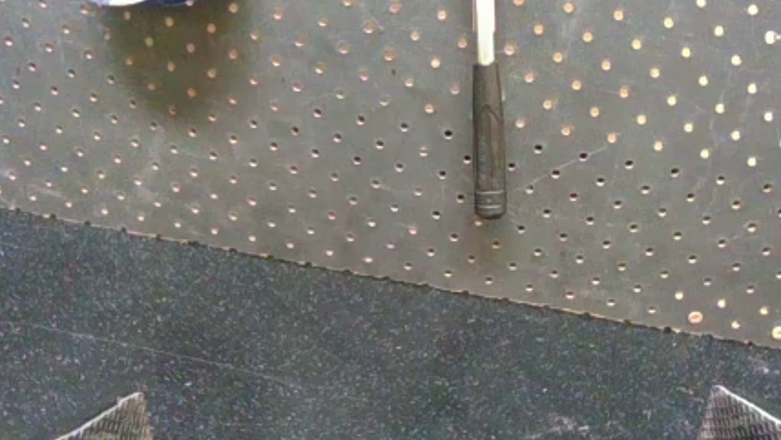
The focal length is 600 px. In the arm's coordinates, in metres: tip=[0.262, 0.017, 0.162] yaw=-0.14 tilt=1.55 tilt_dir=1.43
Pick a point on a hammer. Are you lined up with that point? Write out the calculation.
Hammer: at (484, 55)
Spot straight below the gripper: below the picture
Gap right in the picture: about 0.023 m
Gap up in the picture: about 0.230 m
Picture right, in the arm's axes = (cos(yaw), sin(yaw)) = (cos(-0.14), sin(-0.14)) = (0.990, -0.140)
Picture up, in the arm's axes = (-sin(yaw), cos(yaw)) = (0.140, 0.990)
Move = gap right * picture right + gap up * picture up = 0.023 * (0.990, -0.140) + 0.230 * (0.140, 0.990) = (0.055, 0.224) m
Target = tip + move = (0.262, 0.017) + (0.055, 0.224) = (0.317, 0.241) m
Distance to move = sqrt(0.055^2 + 0.224^2) = 0.231 m
Lined up (within 0.02 m)? 0.231 >= 0.02, so no
